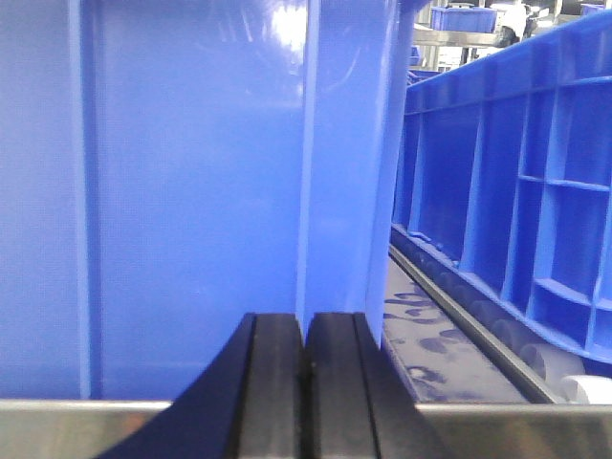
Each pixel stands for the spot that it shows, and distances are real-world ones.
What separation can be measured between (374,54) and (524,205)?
0.474ft

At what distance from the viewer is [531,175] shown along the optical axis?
0.860ft

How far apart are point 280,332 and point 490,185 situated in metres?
0.26

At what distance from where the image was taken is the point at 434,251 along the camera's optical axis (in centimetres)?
41.1

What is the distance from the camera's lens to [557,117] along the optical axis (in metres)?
0.24

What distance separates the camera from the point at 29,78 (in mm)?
169

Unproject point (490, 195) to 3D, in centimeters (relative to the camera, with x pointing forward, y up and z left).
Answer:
(31.9, 0.9, -13.0)

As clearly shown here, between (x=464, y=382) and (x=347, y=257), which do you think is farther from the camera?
(x=464, y=382)

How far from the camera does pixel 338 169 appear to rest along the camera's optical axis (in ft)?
0.62

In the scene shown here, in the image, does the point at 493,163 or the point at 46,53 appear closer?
the point at 46,53

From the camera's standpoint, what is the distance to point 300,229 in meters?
0.19

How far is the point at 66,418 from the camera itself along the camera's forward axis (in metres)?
0.19

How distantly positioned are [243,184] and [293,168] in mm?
20

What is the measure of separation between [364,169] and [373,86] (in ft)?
0.11

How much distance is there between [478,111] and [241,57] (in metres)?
0.22

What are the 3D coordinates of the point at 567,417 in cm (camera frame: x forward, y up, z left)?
(20.2, -8.8, -11.5)

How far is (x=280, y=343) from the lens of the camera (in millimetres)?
92

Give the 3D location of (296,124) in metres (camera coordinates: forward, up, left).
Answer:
(0.182, 0.032, -0.001)

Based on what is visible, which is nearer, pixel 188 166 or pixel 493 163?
pixel 188 166

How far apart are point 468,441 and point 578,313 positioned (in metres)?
0.09

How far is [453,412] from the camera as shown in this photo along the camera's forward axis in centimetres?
20.3

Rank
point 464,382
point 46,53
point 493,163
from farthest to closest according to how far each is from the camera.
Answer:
point 493,163
point 464,382
point 46,53

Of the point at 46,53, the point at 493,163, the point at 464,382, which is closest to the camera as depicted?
the point at 46,53
